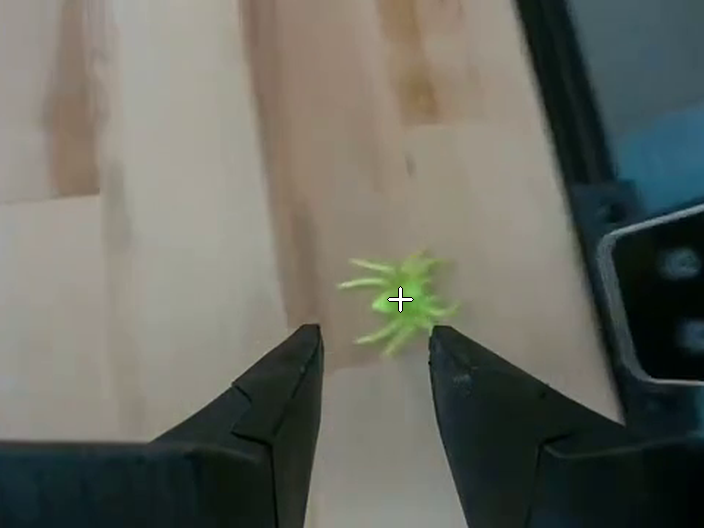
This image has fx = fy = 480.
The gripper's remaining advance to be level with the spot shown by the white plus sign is 2.8 cm.
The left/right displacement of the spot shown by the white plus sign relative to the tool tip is 0.8 cm right.
